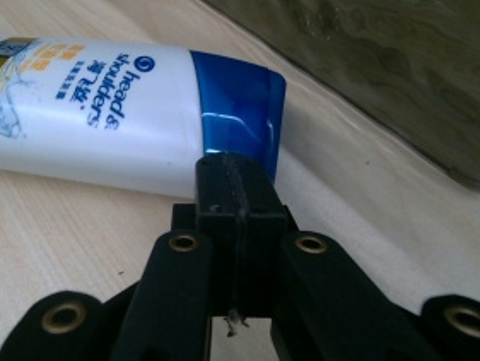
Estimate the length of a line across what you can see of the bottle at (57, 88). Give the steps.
Real span: about 5.0 cm
Edges: (45, 176), (64, 40)
Span in pixels = sqrt((64 - 45)^2 + (176 - 40)^2) = 137 px
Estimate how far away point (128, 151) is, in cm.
11.9
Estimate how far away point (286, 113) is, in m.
0.149
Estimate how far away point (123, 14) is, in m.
0.190
